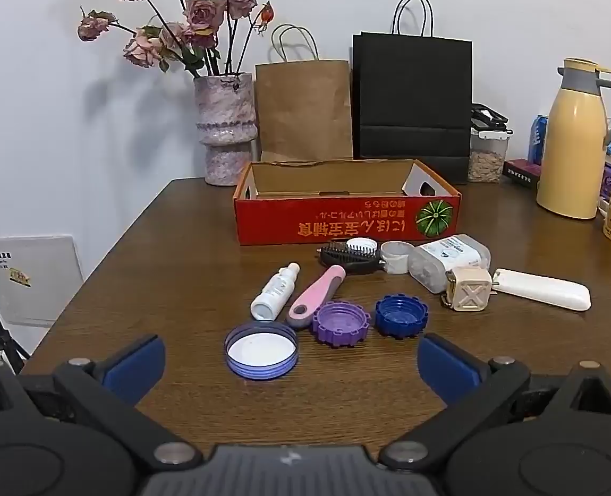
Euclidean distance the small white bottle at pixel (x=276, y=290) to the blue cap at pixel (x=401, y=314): 13.0 centimetres
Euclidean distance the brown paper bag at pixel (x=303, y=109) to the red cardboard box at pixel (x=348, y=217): 37.6 centimetres
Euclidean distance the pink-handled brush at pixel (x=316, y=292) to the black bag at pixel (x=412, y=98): 54.8 centimetres
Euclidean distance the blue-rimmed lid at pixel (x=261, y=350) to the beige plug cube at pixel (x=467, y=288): 22.2 centimetres
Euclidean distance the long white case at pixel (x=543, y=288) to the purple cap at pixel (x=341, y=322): 25.3 centimetres
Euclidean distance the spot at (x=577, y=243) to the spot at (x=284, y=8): 76.7 centimetres
